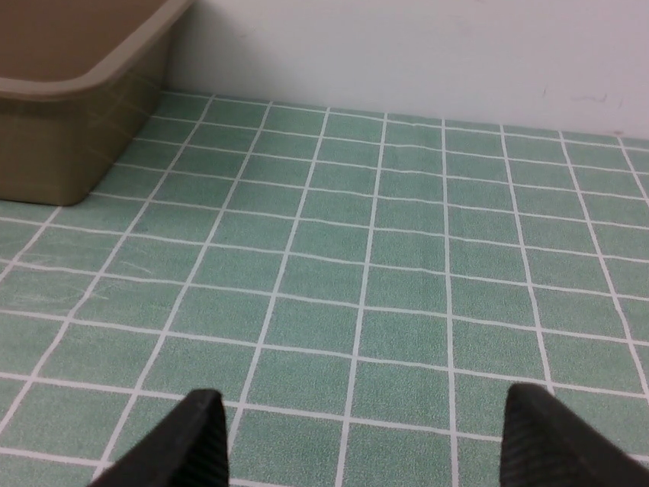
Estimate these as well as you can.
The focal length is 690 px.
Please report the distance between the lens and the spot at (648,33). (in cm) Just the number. 52.2
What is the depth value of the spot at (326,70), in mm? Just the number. 565
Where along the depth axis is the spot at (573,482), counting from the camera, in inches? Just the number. 3.4
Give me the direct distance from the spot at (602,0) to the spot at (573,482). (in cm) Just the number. 50.5
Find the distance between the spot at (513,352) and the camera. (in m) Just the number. 0.347
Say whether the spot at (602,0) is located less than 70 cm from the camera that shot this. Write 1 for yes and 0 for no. 1
